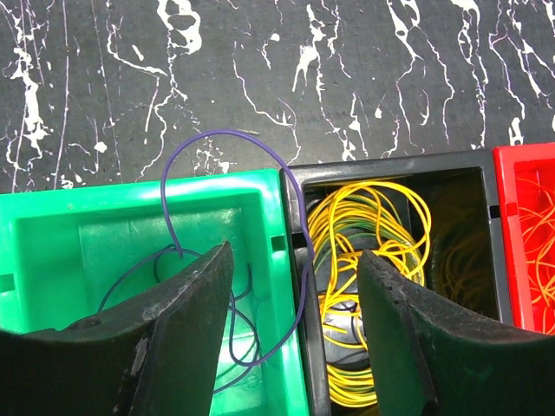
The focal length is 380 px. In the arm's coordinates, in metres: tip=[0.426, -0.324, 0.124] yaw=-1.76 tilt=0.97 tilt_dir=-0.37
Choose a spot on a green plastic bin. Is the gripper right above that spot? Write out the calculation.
Green plastic bin: pixel (70, 236)
Spot straight below the gripper: (278, 253)
Error right in the image ~ -0.105 m
Error up in the image ~ 0.008 m
Image right, in the arm's axes = (cos(yaw), sin(yaw)) = (cos(-1.76), sin(-1.76)) = (-0.188, -0.982)
Image up, in the arm's axes = (-sin(yaw), cos(yaw)) = (0.982, -0.188)
Move = error right * image right + error up * image up = -0.105 * (-0.188, -0.982) + 0.008 * (0.982, -0.188) = (0.028, 0.102) m
Target = tip + move = (0.426, -0.324) + (0.028, 0.102) = (0.454, -0.222) m
Length of the move = sqrt(0.028**2 + 0.102**2) = 0.106 m
Lined up (within 0.02 m)? 0.106 >= 0.02, so no
